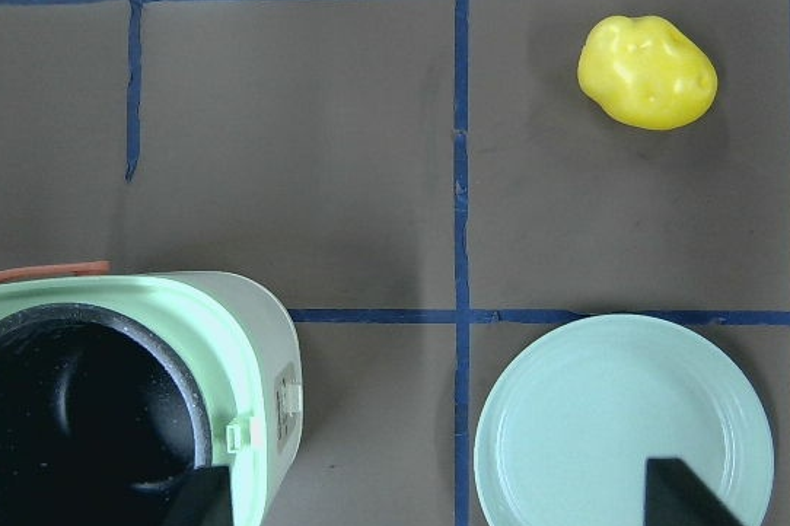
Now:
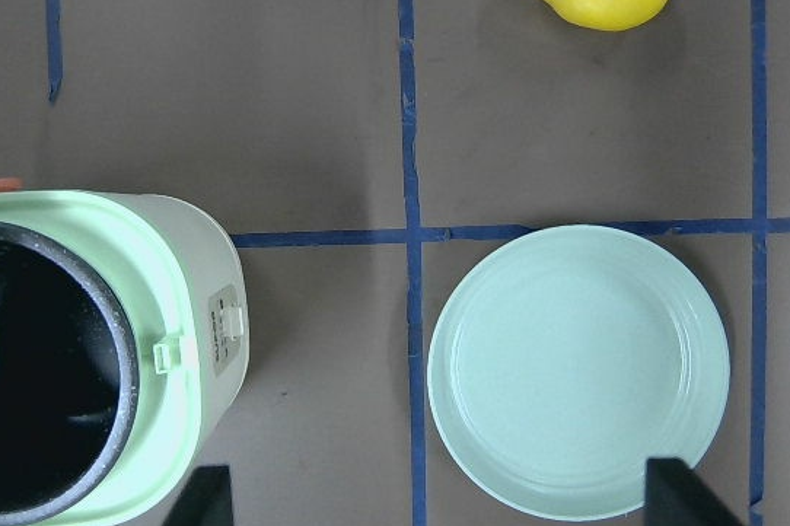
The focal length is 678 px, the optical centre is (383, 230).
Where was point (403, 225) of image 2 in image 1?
[452, 306]
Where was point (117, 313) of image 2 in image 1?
[196, 395]
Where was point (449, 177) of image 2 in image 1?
[498, 261]
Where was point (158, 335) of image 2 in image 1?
[230, 416]
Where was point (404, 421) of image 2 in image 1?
[448, 500]
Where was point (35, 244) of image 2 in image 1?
[125, 327]
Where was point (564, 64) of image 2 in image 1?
[611, 158]
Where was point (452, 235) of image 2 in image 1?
[500, 317]
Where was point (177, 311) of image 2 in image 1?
[248, 392]
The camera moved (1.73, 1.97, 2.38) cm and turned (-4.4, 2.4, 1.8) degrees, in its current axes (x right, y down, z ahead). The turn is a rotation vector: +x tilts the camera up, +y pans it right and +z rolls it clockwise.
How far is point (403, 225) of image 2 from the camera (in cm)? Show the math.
Same point in image 1: (452, 306)
Lens distortion: small
Without the rotation = (452, 306) rotated by (4.4, -2.4, -1.8) degrees = (425, 252)
Disparity in y = 252 - 225 = 27 px
Pixels from centre = 252 - 230 = 22 px
Depth = (focal length × move down - pixels from centre × move ahead) / disparity = (678 × 1.97 - 22 × 2.38) / 27 = (1335.66 - 52.36) / 27 = 1283.3 / 27 = 47.5 cm
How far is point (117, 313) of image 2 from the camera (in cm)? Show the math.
Same point in image 1: (196, 395)
Lens distortion: small
Without the rotation = (196, 395) rotated by (4.4, -2.4, -1.8) degrees = (173, 349)
Disparity in x = 173 - 117 = 56 px
Pixels from centre = 173 - 383 = -210 px
Depth = (focal length × move right - pixels from centre × move ahead) / disparity = (678 × 1.73 - (-210) × 2.38) / 56 = (1172.94 - (-499.8)) / 56 = 1672.74 / 56 = 29.9 cm
